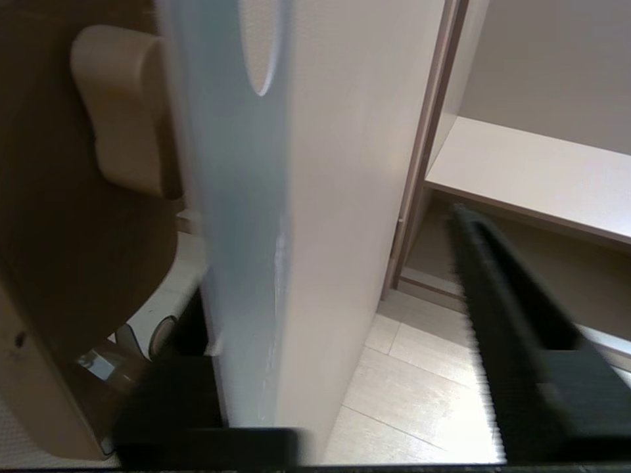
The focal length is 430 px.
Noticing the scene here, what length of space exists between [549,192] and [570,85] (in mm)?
342

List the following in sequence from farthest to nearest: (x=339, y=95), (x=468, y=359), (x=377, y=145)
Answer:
(x=468, y=359) → (x=377, y=145) → (x=339, y=95)

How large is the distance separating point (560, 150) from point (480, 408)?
2.558ft

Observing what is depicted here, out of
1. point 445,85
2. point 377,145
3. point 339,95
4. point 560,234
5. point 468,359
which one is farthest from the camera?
point 560,234

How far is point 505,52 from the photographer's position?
1.203m

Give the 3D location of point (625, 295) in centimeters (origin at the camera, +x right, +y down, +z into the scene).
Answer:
(95.4, 18.1, 127.5)

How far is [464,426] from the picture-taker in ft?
3.361

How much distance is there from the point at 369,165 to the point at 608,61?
3.239 feet

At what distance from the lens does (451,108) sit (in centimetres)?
114.7

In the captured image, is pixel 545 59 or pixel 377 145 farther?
pixel 545 59

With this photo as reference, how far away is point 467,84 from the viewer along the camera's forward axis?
1.305 m

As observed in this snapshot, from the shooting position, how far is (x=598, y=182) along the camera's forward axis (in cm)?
112.6

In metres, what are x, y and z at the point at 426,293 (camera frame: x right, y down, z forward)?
(0.352, 0.178, 1.327)

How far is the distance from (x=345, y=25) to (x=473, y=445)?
1.003 metres

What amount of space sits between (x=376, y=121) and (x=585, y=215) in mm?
786

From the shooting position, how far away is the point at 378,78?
0.467 metres

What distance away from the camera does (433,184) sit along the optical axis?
1.111 m

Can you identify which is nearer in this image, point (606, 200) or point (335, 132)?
point (335, 132)

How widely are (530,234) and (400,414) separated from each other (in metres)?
0.824

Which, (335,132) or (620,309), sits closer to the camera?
(335,132)

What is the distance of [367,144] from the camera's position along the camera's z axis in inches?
19.76

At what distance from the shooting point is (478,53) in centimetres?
123.8

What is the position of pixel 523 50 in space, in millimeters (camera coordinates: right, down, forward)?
(587, -525, 1181)
